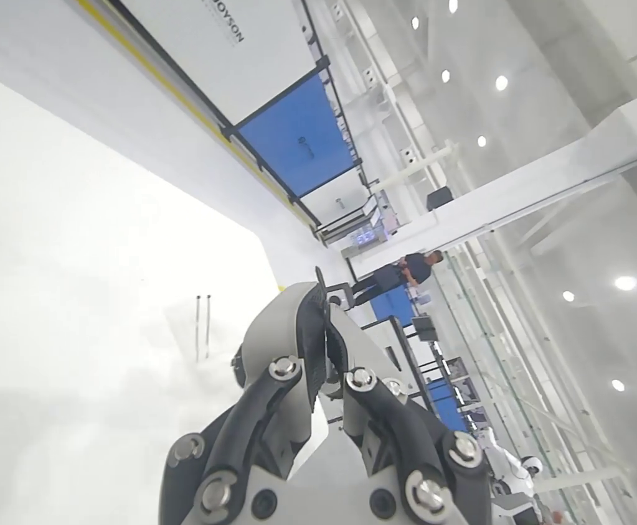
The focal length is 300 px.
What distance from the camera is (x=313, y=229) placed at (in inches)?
148.98

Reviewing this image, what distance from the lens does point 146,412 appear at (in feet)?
0.989

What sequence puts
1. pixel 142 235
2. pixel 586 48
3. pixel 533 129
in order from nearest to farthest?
pixel 142 235 → pixel 586 48 → pixel 533 129

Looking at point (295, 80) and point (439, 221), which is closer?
point (295, 80)

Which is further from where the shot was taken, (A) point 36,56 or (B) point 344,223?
(B) point 344,223

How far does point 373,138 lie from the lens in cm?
459.3

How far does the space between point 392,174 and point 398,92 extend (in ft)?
4.573

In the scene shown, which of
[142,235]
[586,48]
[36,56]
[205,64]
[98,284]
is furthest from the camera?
[586,48]

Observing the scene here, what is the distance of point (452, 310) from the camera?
4.591m

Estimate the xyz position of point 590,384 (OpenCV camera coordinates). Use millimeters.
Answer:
(3589, 1593, 3381)

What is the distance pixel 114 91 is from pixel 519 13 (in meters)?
3.935

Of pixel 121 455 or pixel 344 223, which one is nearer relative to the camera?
pixel 121 455

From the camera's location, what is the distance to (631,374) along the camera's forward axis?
2.870m

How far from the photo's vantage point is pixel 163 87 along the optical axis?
2022 mm

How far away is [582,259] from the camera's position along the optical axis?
10.638ft

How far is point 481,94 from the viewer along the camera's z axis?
12.902ft

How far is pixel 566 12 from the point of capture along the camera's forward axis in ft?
9.122

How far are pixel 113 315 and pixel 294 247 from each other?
8.283 ft

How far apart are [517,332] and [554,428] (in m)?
1.474

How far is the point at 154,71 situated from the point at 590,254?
14.563 ft

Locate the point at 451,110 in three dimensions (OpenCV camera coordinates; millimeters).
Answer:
(1957, -2208, 4463)

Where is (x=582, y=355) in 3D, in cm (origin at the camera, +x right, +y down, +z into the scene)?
(346.7, 120.8, 344.0)

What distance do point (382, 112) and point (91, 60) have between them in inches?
154.12
